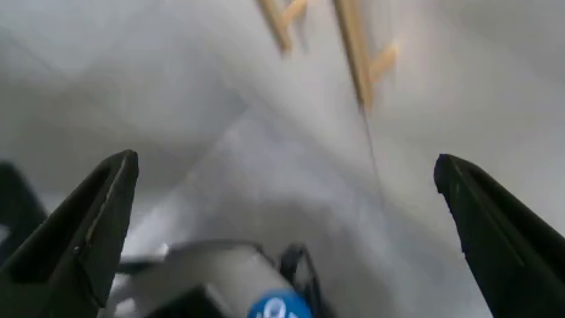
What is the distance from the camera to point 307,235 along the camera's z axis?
2.716 ft

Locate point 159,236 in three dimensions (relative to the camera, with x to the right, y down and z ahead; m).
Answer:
(-0.299, 0.189, 0.956)

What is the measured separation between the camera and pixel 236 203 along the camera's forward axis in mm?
906

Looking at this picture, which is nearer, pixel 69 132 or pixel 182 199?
pixel 69 132

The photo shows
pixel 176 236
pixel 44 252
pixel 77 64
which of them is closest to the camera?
pixel 44 252

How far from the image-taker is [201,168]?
971 mm

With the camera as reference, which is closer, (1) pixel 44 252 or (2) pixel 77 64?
(1) pixel 44 252

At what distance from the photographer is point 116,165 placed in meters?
0.107

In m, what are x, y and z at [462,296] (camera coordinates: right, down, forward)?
(0.310, 0.238, 0.702)

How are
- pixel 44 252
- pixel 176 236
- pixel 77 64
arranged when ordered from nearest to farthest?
pixel 44 252
pixel 77 64
pixel 176 236

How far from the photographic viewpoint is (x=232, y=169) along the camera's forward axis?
3.079 ft

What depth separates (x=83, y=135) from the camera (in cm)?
72.3

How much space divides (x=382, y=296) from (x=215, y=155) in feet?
1.596

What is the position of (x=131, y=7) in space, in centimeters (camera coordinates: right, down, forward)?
(-24.1, -24.0, 63.5)

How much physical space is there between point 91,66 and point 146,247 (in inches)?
19.04

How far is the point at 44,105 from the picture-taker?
0.642 m

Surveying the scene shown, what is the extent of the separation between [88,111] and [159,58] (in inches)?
6.26

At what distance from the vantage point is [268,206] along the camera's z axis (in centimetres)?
87.7

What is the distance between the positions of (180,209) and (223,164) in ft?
0.499

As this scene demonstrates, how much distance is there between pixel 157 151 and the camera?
0.864 m

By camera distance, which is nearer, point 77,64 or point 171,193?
point 77,64

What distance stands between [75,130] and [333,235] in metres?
0.527

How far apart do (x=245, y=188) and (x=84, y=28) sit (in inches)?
18.10
